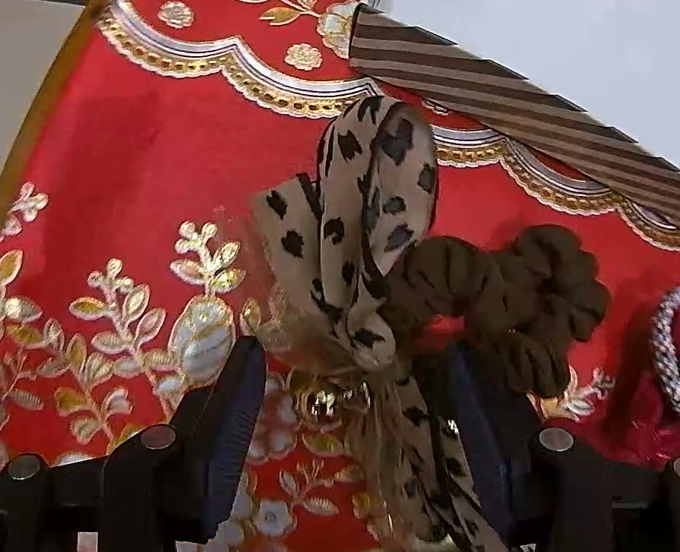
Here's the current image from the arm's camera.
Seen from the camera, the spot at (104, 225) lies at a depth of 13.6 centimeters.
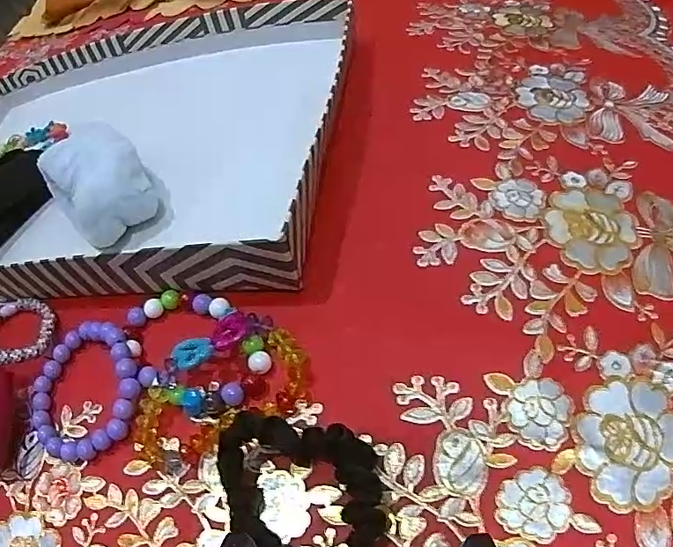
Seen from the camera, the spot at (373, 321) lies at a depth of 22.8 centimeters.
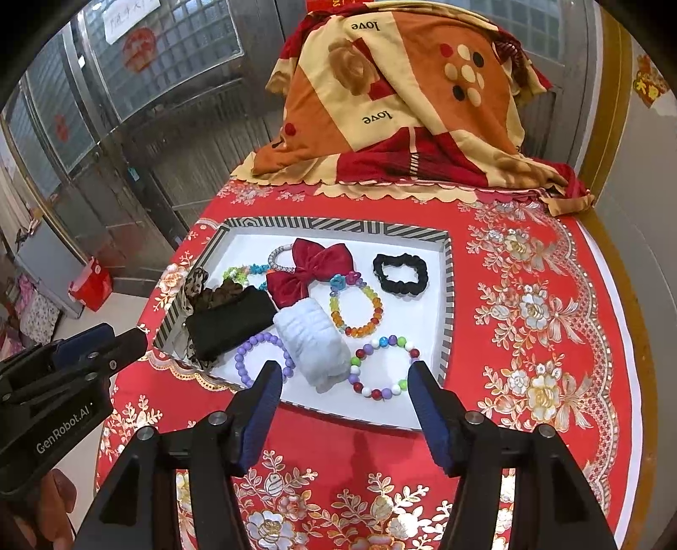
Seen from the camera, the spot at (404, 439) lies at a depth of 21.0 centimeters.
